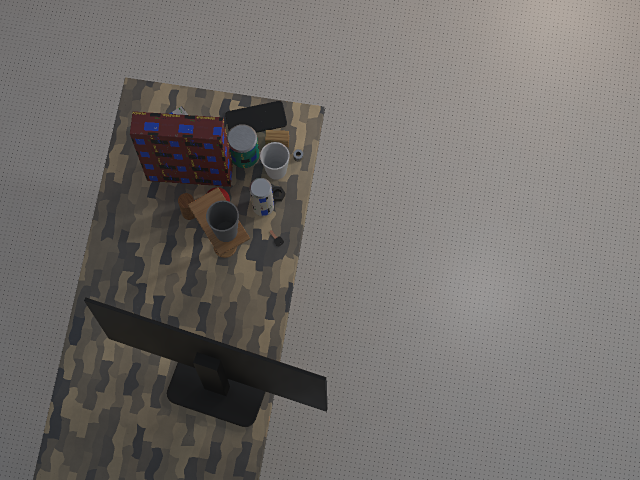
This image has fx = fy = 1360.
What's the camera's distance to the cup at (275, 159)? Depth: 11.0 feet.
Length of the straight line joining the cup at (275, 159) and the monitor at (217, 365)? 2.1 feet
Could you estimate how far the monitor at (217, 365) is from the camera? I'd estimate 9.6 feet.
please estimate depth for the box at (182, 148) 10.3 feet, roughly.
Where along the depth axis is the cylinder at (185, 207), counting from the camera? 10.7 feet from the camera.
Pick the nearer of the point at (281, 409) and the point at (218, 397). The point at (218, 397) is closer.
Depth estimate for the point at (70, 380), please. Looks like 10.5 feet.
